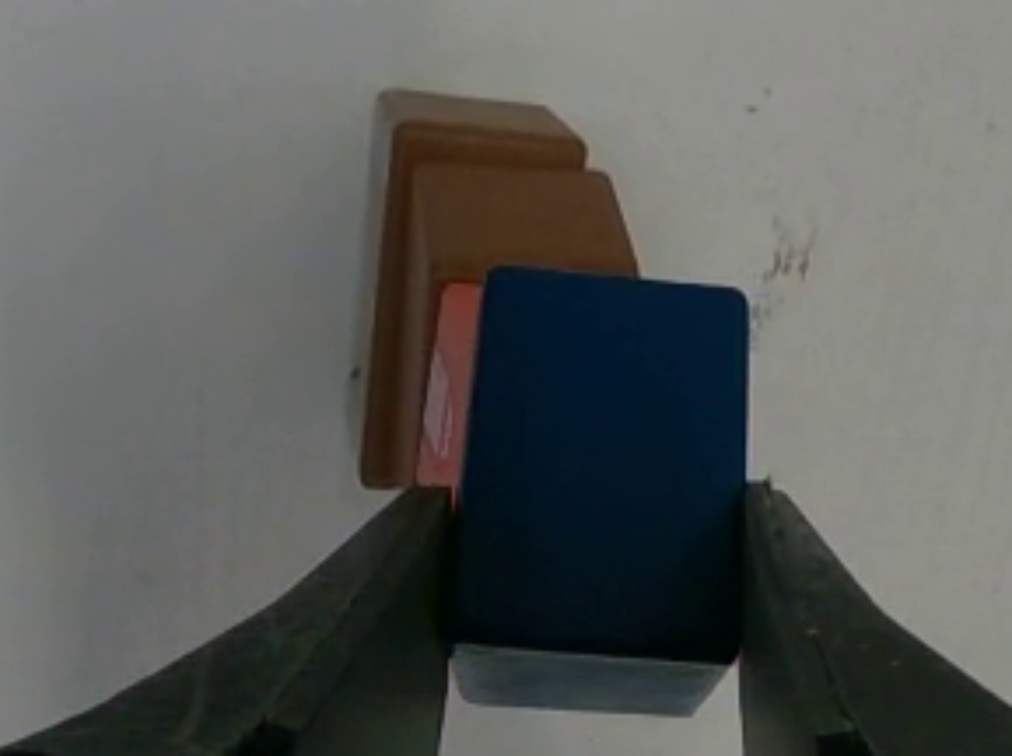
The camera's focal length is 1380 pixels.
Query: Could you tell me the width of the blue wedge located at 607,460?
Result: Best guess: 2.9 cm.
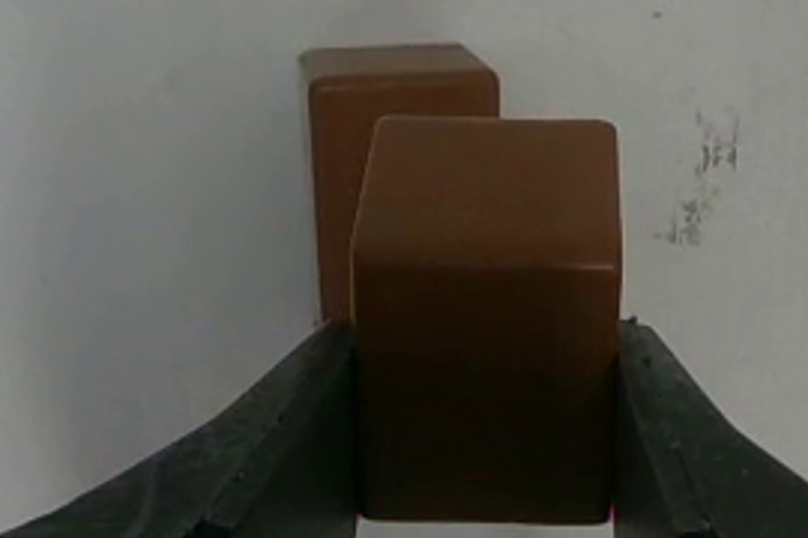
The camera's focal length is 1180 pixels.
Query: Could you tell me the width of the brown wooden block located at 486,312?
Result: Best guess: 2.9 cm.
